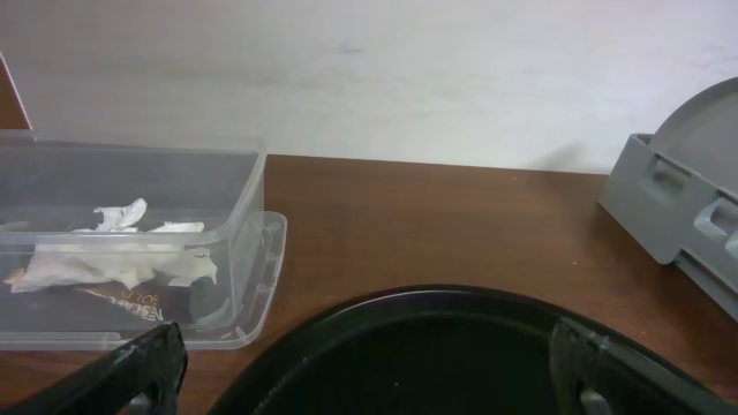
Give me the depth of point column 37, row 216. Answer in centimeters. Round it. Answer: 41 cm.
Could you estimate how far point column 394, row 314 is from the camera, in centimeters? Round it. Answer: 32 cm.
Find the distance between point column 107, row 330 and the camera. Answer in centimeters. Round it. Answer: 29 cm.
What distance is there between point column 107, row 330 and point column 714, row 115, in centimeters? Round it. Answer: 65 cm.
